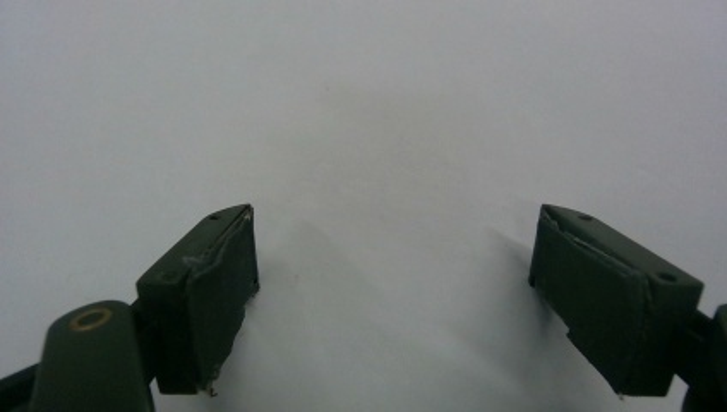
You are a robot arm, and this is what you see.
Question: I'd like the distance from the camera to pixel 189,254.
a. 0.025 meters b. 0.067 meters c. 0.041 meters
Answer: b

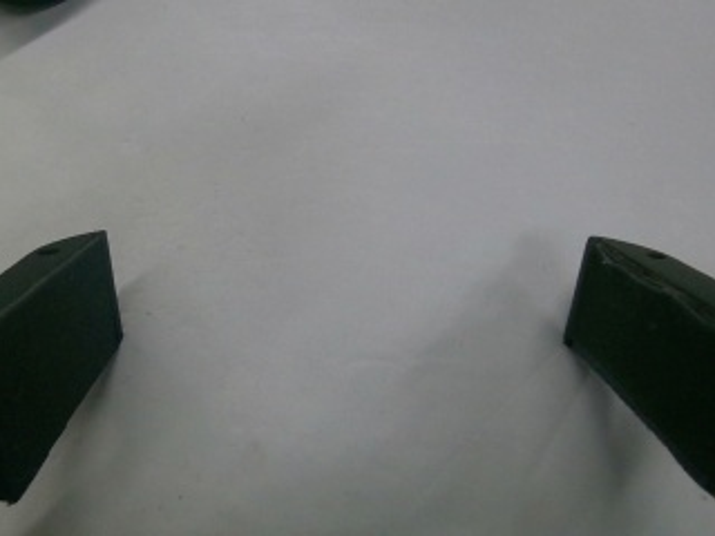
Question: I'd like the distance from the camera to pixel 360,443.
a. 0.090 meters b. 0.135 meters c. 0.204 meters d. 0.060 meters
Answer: a

